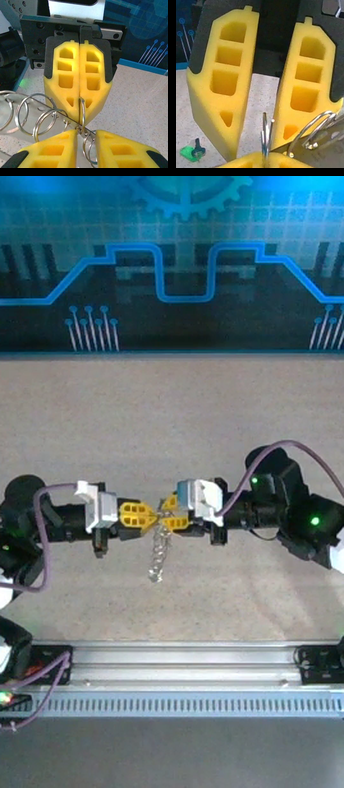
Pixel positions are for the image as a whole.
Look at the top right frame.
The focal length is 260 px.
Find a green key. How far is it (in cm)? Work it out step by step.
Pixel: (191, 151)
Opposite edges: (185, 158), (201, 146)
Span in pixels = sqrt((201 - 185)^2 + (158 - 146)^2) = 20 px
Real span ≈ 3.3 cm
Distance = focal length * real span / span in pixels = 260 * 3.3 / 20 = 42.9 cm
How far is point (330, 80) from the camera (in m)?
0.108
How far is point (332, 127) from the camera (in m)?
0.101
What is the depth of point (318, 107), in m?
0.103
